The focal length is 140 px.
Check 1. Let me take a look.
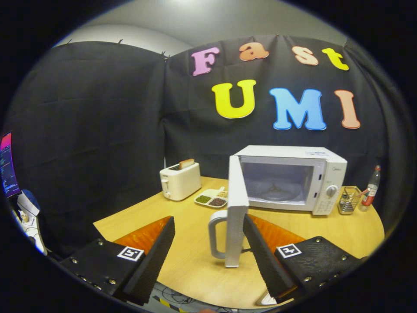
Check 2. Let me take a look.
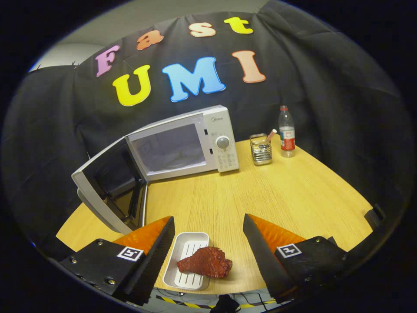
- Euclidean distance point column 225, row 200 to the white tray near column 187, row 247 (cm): 17.8
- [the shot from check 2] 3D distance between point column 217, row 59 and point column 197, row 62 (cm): 12.7
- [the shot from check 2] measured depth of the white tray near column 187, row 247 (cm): 23.4
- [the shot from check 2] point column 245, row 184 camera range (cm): 41.0
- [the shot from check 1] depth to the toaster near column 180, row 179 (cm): 62.2
